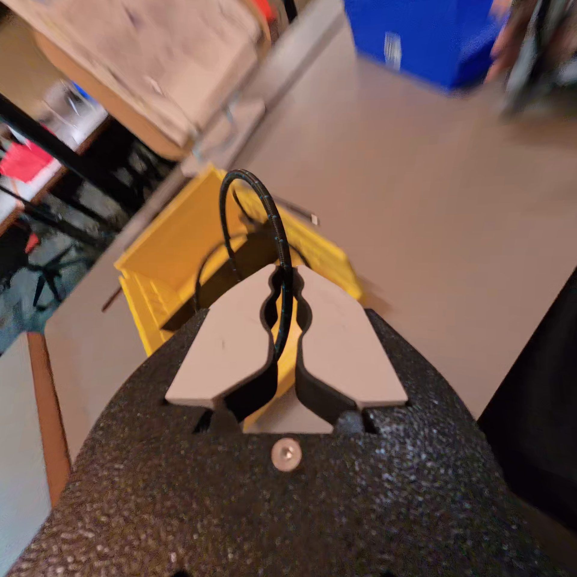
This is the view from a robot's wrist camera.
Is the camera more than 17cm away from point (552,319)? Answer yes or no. yes
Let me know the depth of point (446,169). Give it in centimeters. Approximately 31.6cm.
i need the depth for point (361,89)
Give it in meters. Maybe 0.450m.
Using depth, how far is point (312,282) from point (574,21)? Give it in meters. Close to 0.401m.
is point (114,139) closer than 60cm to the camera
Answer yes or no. no
